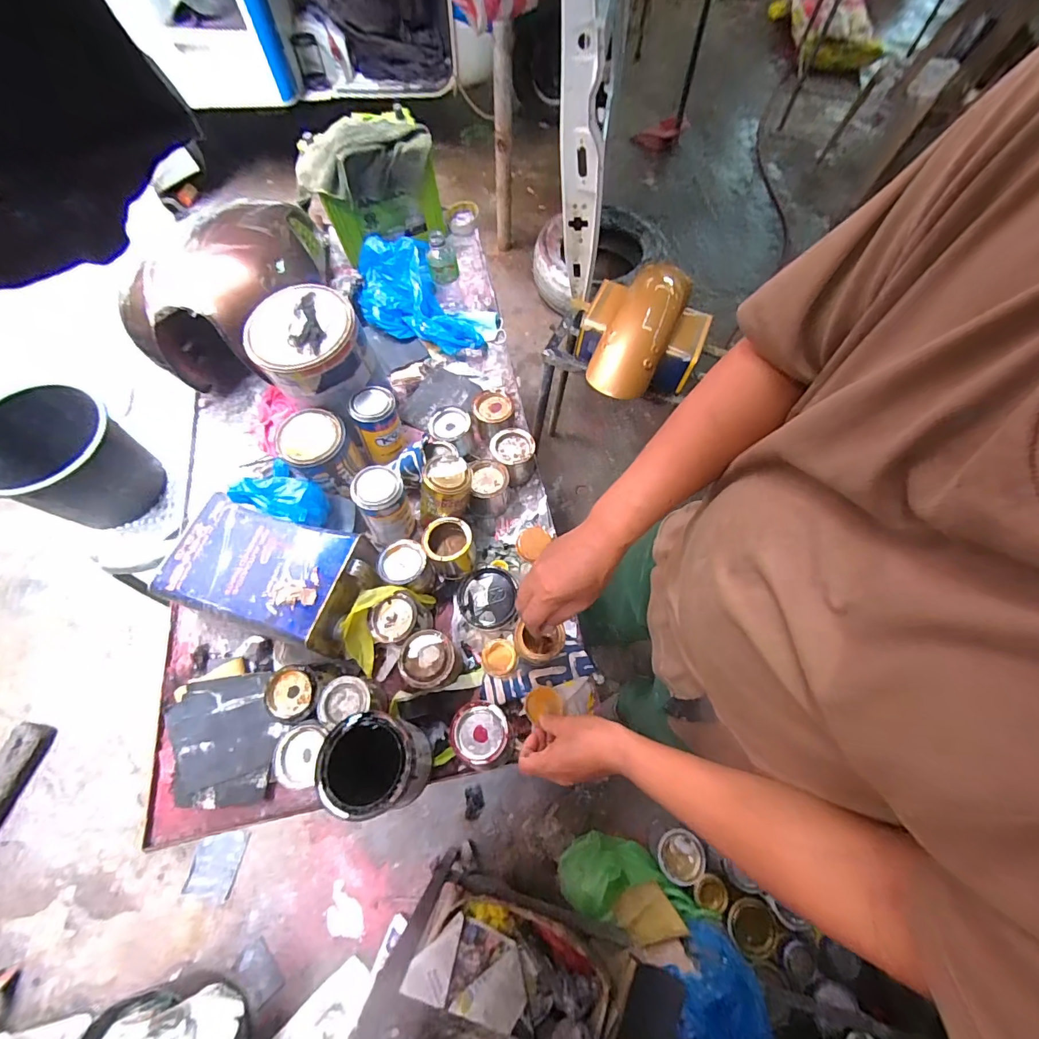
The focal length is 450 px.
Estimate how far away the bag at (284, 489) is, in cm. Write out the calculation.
Endpoints: (229, 485), (326, 524)
True size: about 15.5 cm
Size in the image = sqrt((326 - 229)^2 + (524 - 485)^2) = 105 px
Depth = focal length * true size / size in the image = 450 * 15.5 / 105 = 66.4 cm
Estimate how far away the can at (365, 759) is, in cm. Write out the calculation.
Endpoints: (315, 766), (431, 766)
True size: about 14.2 cm
Size in the image = 431 - 315 = 116 px
Depth = focal length * true size / size in the image = 450 * 14.2 / 116 = 55.1 cm
